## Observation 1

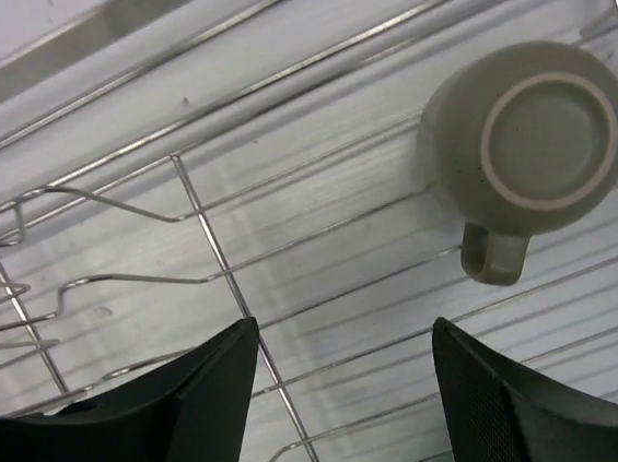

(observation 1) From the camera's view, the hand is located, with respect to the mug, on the left.
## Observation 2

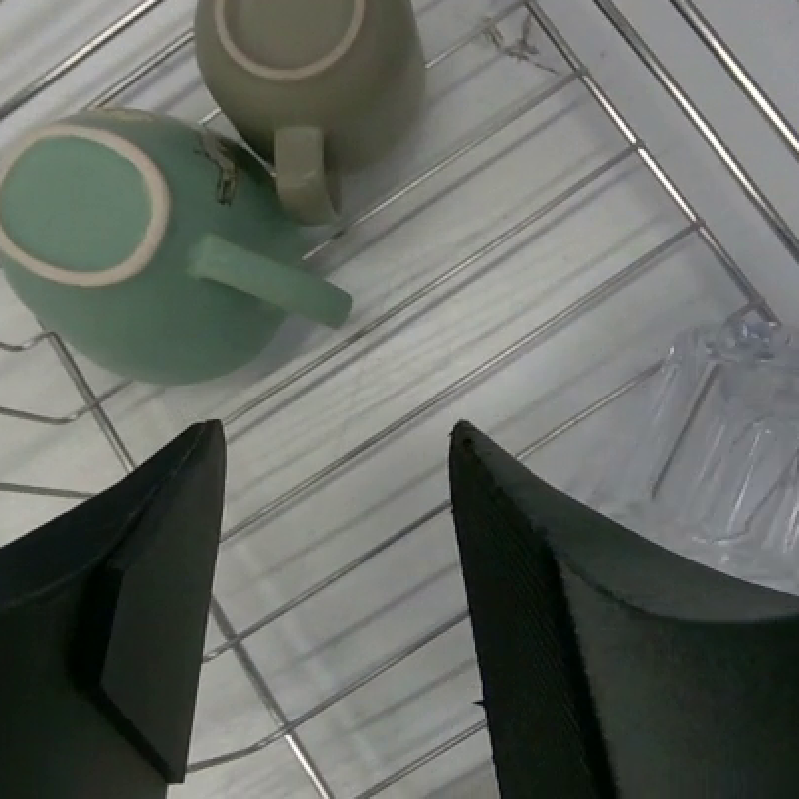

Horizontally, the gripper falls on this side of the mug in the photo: right
